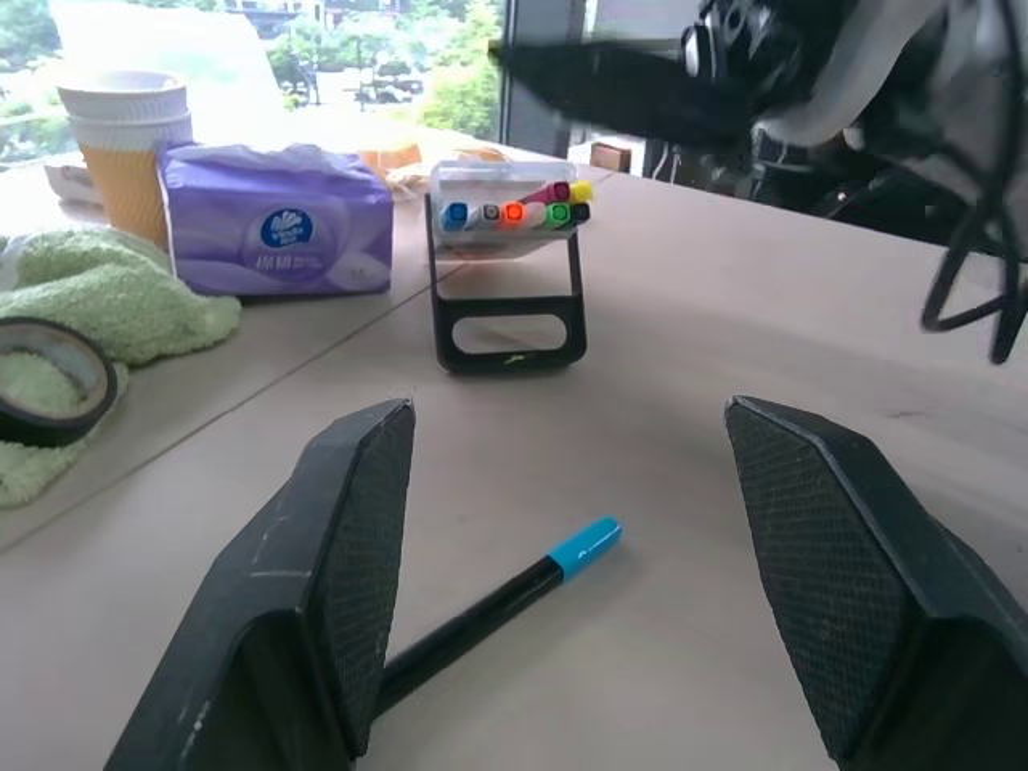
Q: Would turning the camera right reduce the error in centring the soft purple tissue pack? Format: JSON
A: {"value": "no"}
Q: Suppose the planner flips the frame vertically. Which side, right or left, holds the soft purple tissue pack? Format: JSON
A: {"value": "left"}
